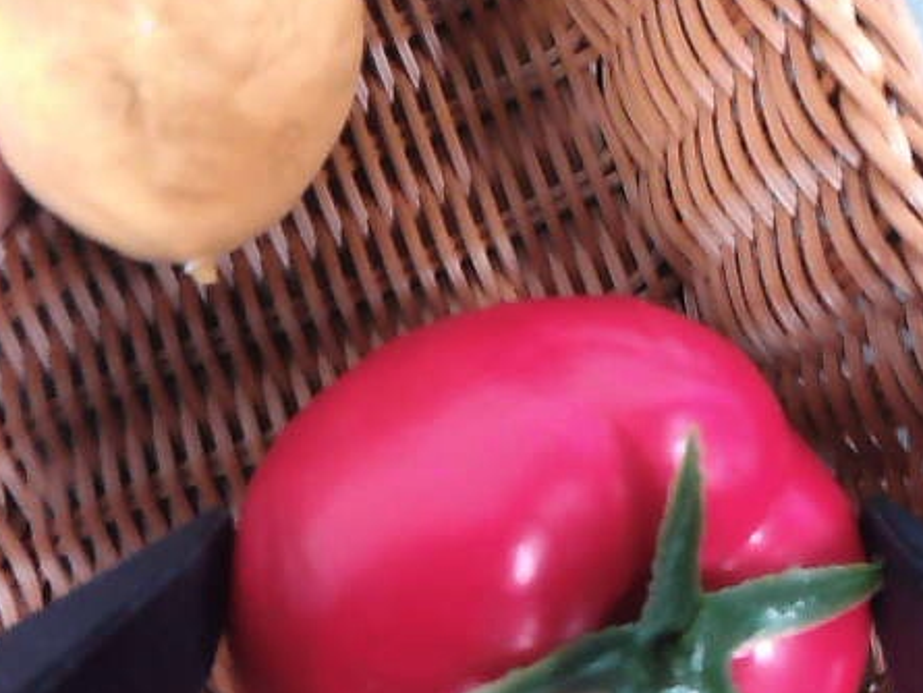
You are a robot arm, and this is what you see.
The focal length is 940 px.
Does the tomato at (473, 492) lie closer than 5.6 centimeters to the tips of the claw? True or false?
Answer:
true
Could you work out the full three-part move from my fingertips to the wicker basket at (762, 117)?
Answer:
3.1 centimeters to the right, then 4.8 centimeters up, then 3.8 centimeters forward
